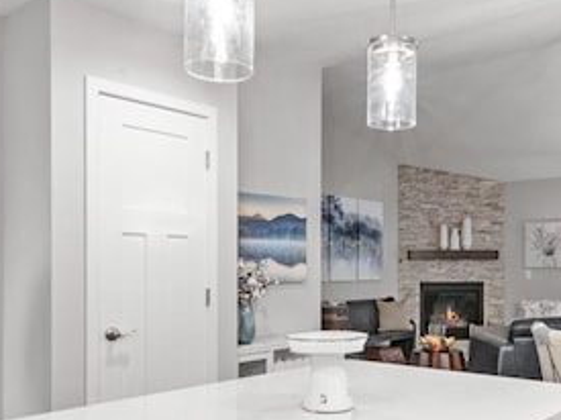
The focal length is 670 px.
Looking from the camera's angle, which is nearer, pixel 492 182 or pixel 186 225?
pixel 186 225

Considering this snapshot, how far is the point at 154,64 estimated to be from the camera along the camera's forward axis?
353 centimetres

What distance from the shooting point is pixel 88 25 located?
3.27 meters

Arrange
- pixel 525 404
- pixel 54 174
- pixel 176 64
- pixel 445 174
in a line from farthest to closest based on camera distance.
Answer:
pixel 445 174, pixel 176 64, pixel 54 174, pixel 525 404

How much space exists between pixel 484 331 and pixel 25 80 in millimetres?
3616

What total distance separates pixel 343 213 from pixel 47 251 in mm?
4200

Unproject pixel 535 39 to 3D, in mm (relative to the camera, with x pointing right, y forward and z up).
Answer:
(1552, 3968, 1032)

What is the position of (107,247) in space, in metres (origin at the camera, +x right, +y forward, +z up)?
(-0.78, 3.21, -0.18)

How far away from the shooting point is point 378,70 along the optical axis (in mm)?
1950

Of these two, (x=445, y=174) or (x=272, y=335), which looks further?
(x=445, y=174)

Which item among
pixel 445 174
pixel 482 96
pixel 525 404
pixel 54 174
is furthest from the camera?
pixel 445 174

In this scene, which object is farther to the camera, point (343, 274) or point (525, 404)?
point (343, 274)

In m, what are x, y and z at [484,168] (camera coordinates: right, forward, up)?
(2.53, 8.04, 0.51)

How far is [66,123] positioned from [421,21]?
1866mm

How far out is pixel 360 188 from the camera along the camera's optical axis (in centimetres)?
721

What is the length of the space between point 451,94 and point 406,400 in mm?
4754

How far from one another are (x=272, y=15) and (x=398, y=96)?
5.55ft

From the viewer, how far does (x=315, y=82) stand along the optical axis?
442cm

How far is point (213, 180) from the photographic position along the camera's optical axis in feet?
12.0

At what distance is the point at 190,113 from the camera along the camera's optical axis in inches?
142

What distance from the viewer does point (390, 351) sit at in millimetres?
5978

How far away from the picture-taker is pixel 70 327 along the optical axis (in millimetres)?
3079

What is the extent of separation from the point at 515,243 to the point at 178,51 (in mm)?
6206
